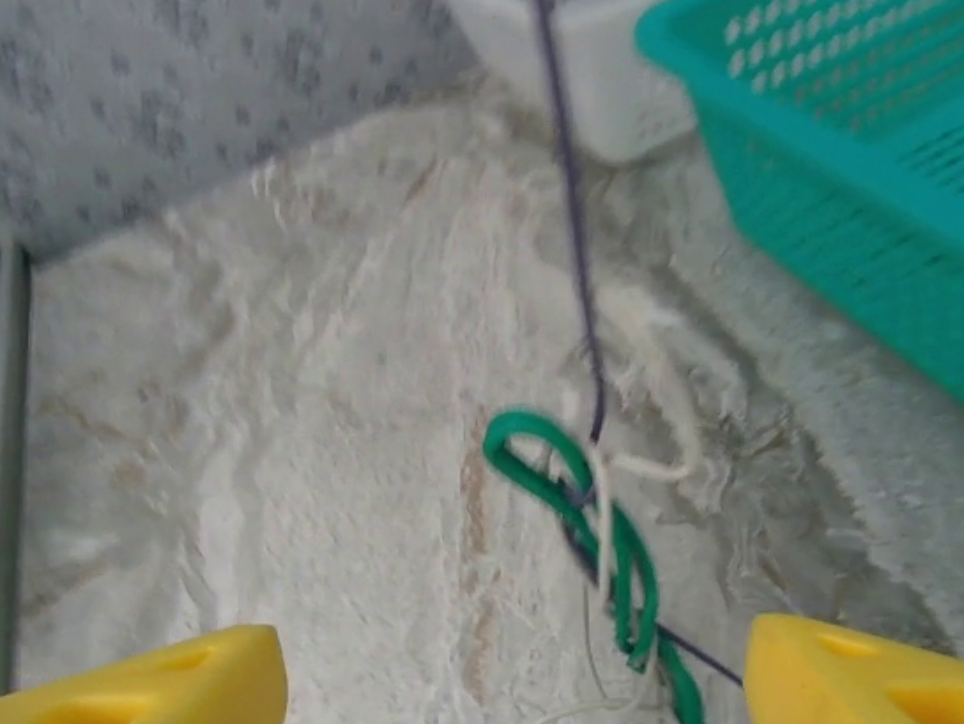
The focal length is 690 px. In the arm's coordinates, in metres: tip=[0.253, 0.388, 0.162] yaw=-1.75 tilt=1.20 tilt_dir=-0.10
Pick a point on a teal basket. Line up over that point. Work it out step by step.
Teal basket: pixel (883, 107)
Spot straight below the gripper: below the picture
Error right in the picture ~ 0.173 m
Error up in the picture ~ 0.300 m
Picture right, in the arm's axes = (cos(yaw), sin(yaw)) = (cos(-1.75), sin(-1.75)) = (-0.178, -0.984)
Picture up, in the arm's axes = (-sin(yaw), cos(yaw)) = (0.984, -0.178)
Move = error right * picture right + error up * picture up = 0.173 * (-0.178, -0.984) + 0.300 * (0.984, -0.178) = (0.264, -0.224) m
Target = tip + move = (0.253, 0.388) + (0.264, -0.224) = (0.517, 0.164) m
Distance to move = sqrt(0.264**2 + (-0.224)**2) = 0.346 m
Lined up before the move (within 0.02 m)? 0.346 >= 0.02, so no
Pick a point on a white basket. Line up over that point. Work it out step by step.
White basket: pixel (632, 108)
Spot straight below the gripper: below the picture
Error right in the picture ~ 0.050 m
Error up in the picture ~ 0.312 m
Picture right, in the arm's axes = (cos(yaw), sin(yaw)) = (cos(-1.75), sin(-1.75)) = (-0.178, -0.984)
Picture up, in the arm's axes = (-sin(yaw), cos(yaw)) = (0.984, -0.178)
Move = error right * picture right + error up * picture up = 0.050 * (-0.178, -0.984) + 0.312 * (0.984, -0.178) = (0.298, -0.105) m
Target = tip + move = (0.253, 0.388) + (0.298, -0.105) = (0.551, 0.283) m
Distance to move = sqrt(0.298**2 + (-0.105)**2) = 0.316 m
Lined up before the move (within 0.02 m)? 0.316 >= 0.02, so no
